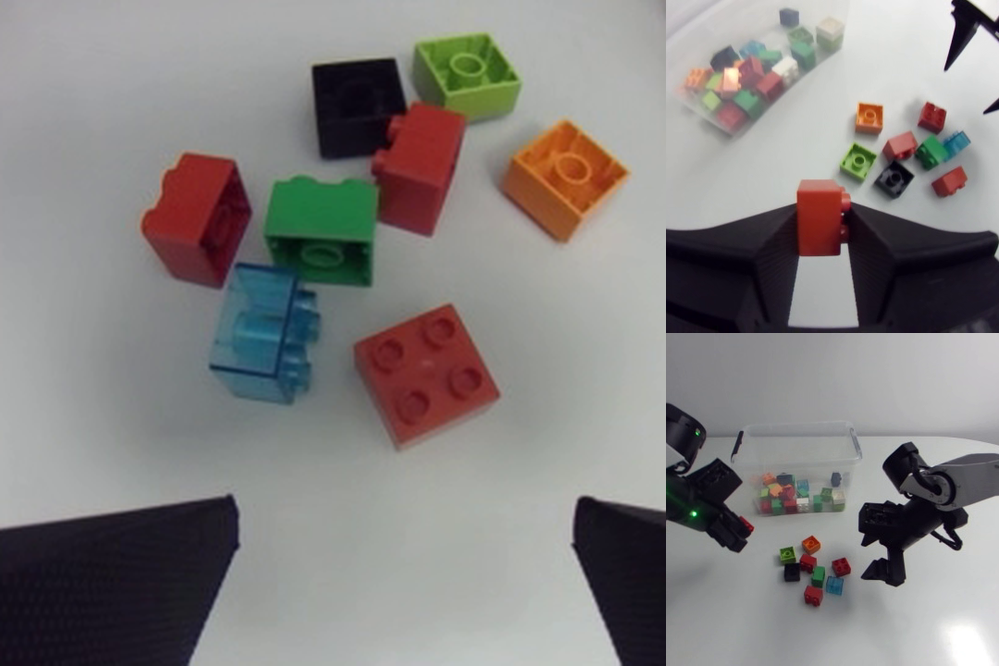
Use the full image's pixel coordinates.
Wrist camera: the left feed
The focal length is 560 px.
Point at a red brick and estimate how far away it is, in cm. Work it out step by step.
Pixel: (431, 377)
Edges: (374, 398), (475, 347)
Size in pixels = √((475 − 374)² + (398 − 347)²) = 113 px
True size ≈ 3.2 cm
Distance from the camera = focal length × true size ÷ size in pixels = 560 × 3.2 ÷ 113 = 15.9 cm
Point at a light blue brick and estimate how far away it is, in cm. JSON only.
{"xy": [266, 335], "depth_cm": 14.4}
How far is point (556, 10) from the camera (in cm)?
23.4
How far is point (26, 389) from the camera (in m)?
0.163
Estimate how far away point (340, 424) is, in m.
0.170
